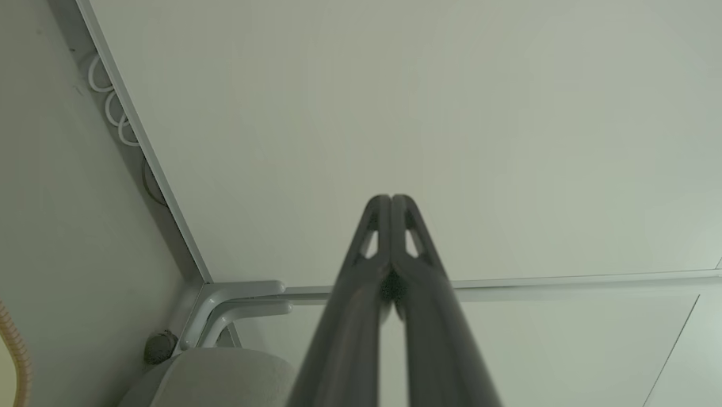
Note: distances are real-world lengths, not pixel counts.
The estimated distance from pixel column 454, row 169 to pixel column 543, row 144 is 6.5 in.
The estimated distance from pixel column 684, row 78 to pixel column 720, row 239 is 16.9 in.
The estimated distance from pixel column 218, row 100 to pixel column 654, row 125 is 29.7 in.
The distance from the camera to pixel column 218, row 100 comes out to 26.0 in.
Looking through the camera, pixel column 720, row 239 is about 29.9 in away.
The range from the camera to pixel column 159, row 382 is 27.1 in.
